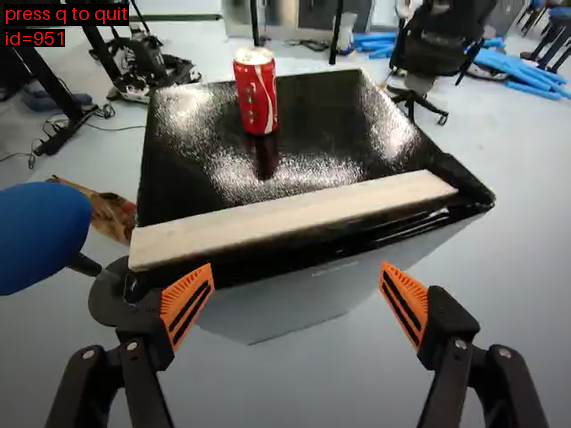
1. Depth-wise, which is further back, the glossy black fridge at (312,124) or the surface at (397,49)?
surface at (397,49)
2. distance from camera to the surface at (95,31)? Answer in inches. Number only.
58.0
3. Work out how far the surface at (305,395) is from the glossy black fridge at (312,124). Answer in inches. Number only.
35.8
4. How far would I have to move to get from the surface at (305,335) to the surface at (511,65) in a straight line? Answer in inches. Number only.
136.8
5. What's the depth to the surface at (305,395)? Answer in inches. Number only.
30.7
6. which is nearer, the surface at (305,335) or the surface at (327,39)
surface at (305,335)
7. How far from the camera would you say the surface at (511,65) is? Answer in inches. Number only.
87.0
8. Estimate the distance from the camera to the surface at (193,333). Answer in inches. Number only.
34.2
